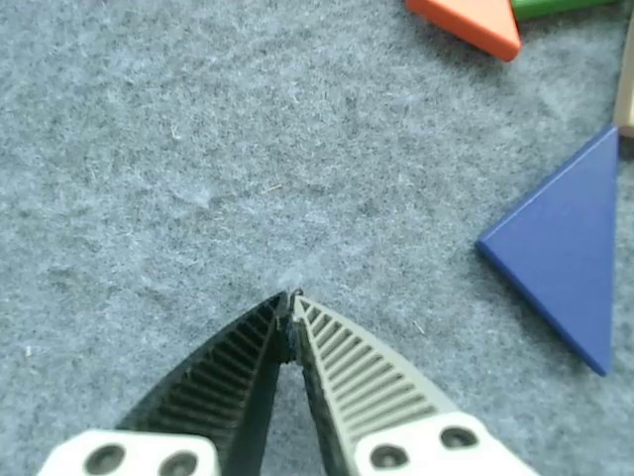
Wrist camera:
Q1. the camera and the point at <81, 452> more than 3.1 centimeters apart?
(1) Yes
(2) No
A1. 1

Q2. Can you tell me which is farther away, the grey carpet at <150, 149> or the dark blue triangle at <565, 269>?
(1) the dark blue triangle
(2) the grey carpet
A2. 2

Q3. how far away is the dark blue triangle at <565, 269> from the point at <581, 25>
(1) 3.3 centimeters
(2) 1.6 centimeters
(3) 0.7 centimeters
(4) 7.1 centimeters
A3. 4

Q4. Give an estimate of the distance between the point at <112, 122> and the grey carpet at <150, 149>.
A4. 1.5 centimeters

